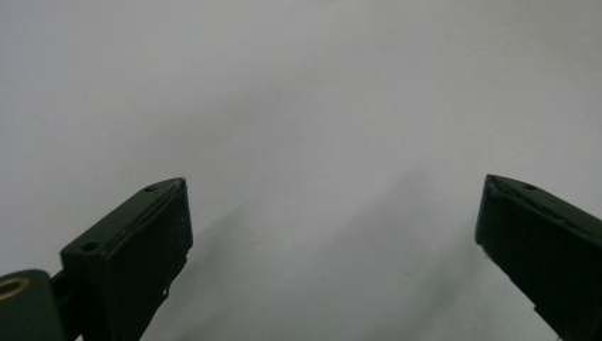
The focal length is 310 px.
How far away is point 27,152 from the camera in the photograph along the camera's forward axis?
126 mm

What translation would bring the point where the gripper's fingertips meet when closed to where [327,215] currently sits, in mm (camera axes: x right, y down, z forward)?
(0, 10, 5)

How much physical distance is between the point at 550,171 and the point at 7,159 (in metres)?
0.23

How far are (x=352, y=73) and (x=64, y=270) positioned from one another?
5.38 inches

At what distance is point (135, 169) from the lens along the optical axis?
4.91 inches

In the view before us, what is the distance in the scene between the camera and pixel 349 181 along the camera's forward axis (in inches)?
4.94

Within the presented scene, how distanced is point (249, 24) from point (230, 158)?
0.276 feet

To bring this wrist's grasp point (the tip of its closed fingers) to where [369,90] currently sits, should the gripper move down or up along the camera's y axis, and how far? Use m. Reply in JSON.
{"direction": "up", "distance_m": 0.046}

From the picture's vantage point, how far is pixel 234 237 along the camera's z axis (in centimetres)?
11.3

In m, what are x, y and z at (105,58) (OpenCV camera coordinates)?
(-0.097, -0.056, 0.152)

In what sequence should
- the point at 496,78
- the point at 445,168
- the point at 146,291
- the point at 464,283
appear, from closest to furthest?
the point at 146,291 < the point at 464,283 < the point at 445,168 < the point at 496,78

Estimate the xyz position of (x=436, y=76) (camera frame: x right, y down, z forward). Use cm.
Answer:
(6.8, -4.8, 15.5)

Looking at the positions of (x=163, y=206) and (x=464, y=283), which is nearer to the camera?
(x=163, y=206)

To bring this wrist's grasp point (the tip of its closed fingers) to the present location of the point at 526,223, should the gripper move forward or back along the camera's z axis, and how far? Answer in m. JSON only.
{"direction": "back", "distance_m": 0.042}

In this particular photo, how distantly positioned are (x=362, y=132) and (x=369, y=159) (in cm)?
1.4

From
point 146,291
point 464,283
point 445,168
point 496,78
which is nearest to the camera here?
point 146,291

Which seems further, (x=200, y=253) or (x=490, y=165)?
(x=490, y=165)

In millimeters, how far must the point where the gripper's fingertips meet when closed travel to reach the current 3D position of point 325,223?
13

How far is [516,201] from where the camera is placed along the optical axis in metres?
0.07

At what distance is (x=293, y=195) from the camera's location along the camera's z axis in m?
0.12

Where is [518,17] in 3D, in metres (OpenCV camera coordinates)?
(0.127, -0.089, 0.179)

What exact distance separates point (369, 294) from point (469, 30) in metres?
0.15

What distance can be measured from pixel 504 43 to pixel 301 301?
172mm

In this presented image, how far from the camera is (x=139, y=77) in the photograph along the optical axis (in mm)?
147

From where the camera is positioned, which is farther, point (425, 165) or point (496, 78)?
point (496, 78)

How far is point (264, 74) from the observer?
151 millimetres

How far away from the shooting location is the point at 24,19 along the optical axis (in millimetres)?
163
